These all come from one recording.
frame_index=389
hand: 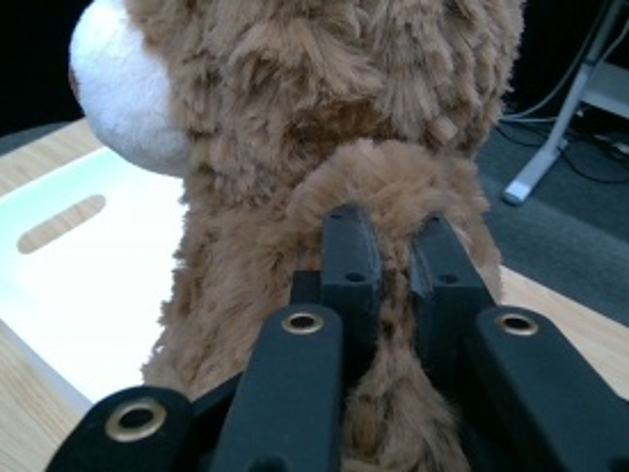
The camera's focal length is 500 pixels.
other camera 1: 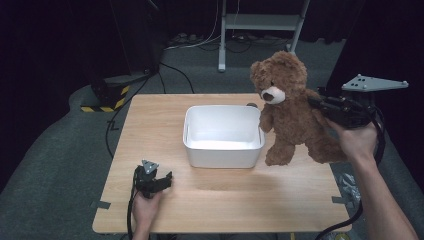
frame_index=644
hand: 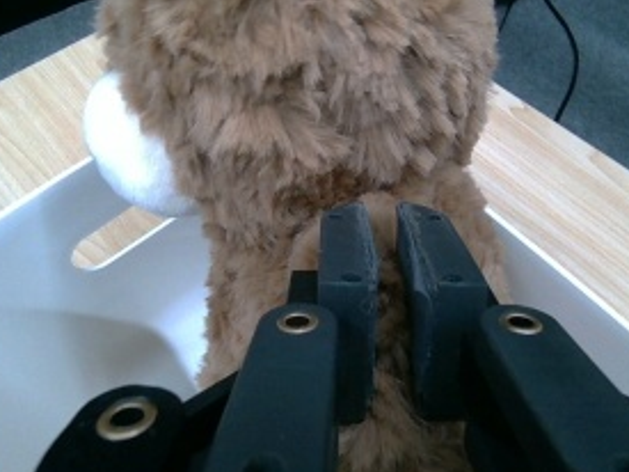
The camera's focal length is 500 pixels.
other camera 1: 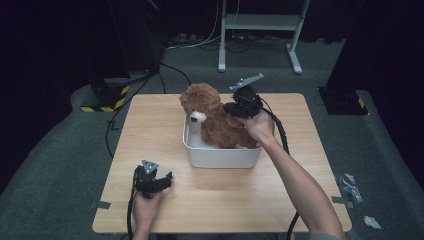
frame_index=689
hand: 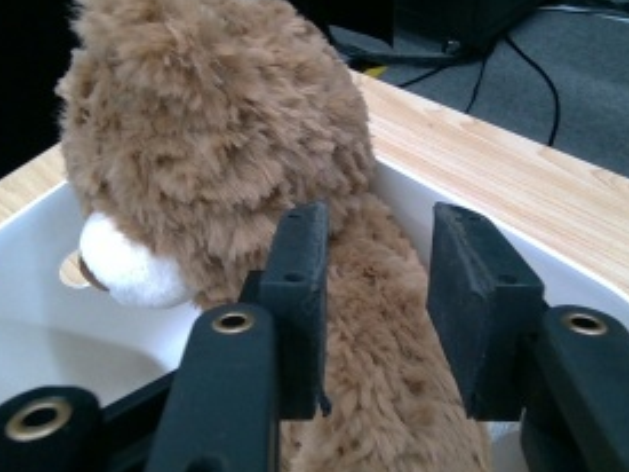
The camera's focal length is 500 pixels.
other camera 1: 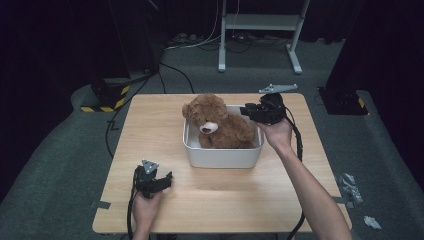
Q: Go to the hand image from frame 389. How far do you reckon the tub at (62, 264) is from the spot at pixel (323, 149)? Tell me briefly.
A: About 423 millimeters.
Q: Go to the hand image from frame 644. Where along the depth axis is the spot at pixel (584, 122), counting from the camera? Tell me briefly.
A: Roughly 1186 millimeters from the viewpoint.
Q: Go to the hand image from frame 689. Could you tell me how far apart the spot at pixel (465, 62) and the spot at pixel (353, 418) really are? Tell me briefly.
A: 1553 millimeters or so.
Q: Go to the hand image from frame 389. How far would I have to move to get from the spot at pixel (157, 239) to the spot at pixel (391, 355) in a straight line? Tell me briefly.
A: Around 464 millimeters, point to point.
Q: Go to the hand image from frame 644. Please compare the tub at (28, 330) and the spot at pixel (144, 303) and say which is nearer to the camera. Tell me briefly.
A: The tub at (28, 330) sits closer.
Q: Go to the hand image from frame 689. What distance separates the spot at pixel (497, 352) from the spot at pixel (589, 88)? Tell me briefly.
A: That's roughly 1549 millimeters.
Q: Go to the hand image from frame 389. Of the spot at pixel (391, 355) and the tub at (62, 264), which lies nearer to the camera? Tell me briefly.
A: I'd say the spot at pixel (391, 355).
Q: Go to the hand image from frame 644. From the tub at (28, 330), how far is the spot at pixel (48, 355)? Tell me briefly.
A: The distance is about 18 millimeters.
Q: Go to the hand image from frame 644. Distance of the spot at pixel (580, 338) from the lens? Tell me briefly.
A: 182 millimeters, roughly.
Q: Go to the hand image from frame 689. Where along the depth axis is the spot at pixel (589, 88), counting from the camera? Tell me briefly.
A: 1360 millimeters or so.
